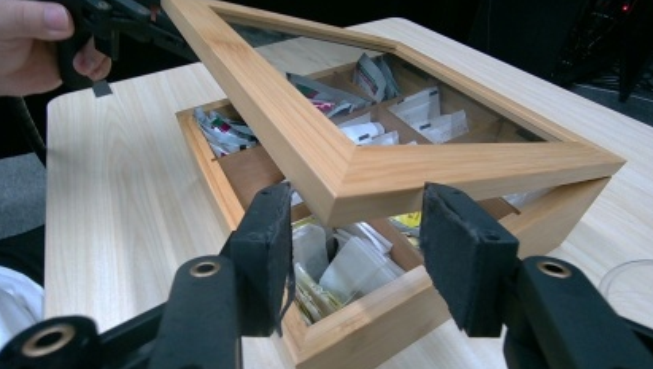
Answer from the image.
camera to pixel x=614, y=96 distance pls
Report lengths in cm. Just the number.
164.8
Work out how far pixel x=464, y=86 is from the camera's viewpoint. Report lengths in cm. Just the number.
29.5
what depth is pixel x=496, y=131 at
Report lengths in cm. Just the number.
26.9
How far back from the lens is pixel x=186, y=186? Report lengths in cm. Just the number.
32.8
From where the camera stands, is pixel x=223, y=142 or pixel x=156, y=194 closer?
pixel x=223, y=142
